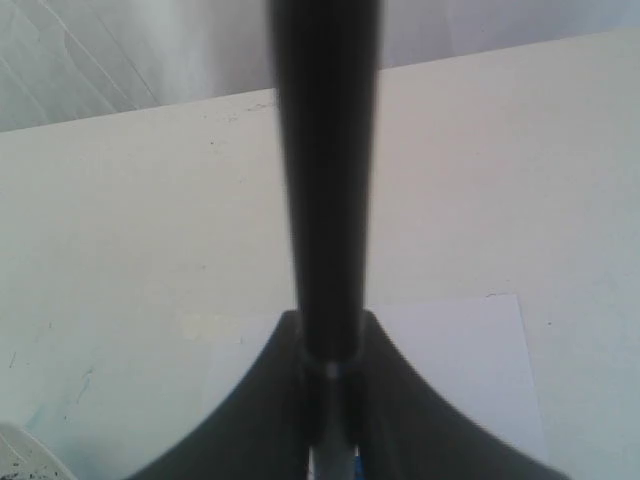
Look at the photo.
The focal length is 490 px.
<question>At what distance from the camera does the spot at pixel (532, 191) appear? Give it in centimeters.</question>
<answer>Approx. 34.9 centimeters</answer>
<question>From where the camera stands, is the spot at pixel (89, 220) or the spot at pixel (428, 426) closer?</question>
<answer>The spot at pixel (428, 426)</answer>
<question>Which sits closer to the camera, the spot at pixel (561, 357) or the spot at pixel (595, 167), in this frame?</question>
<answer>The spot at pixel (561, 357)</answer>
